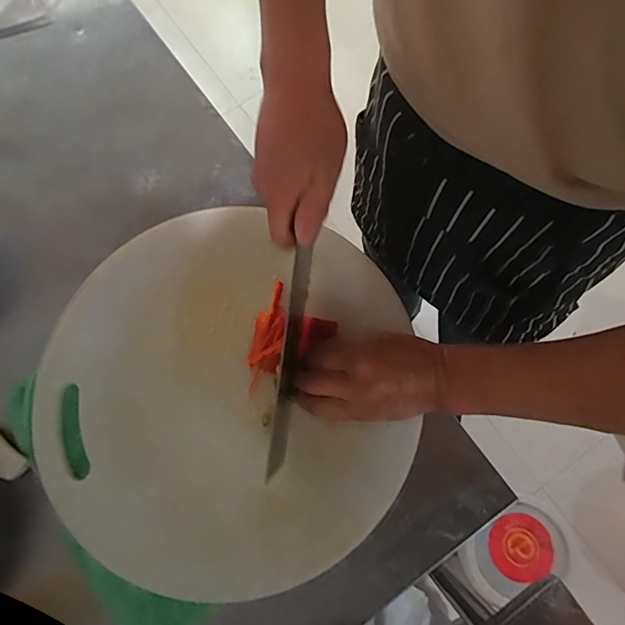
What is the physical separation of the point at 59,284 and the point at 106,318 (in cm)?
8.8

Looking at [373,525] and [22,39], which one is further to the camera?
[22,39]

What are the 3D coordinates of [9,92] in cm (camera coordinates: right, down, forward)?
(-38.9, -28.3, 56.0)

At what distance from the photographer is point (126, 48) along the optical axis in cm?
56.9

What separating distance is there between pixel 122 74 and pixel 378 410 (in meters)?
0.53

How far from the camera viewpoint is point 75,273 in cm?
49.6

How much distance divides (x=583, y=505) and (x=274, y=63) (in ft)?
4.15

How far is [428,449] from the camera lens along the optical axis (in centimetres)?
41.3

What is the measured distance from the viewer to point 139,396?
17.26 inches

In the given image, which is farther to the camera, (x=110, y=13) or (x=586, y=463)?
(x=586, y=463)

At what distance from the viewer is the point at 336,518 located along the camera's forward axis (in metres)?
0.38

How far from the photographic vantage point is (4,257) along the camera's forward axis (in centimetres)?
49.9

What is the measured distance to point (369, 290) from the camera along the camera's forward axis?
0.45m

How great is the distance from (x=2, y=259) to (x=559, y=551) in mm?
1189

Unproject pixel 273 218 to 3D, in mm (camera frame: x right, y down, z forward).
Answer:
(-30, -74, 339)

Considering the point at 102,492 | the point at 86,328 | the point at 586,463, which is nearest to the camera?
the point at 102,492

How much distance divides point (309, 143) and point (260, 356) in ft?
0.66

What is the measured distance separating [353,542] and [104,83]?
2.004 feet

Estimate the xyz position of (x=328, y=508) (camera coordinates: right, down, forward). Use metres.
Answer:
(0.014, 0.175, 0.384)

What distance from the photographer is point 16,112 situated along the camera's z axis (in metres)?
0.55

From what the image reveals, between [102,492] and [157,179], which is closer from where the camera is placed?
[102,492]

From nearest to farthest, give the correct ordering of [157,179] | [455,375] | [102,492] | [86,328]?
1. [455,375]
2. [102,492]
3. [86,328]
4. [157,179]

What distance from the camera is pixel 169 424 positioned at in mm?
430
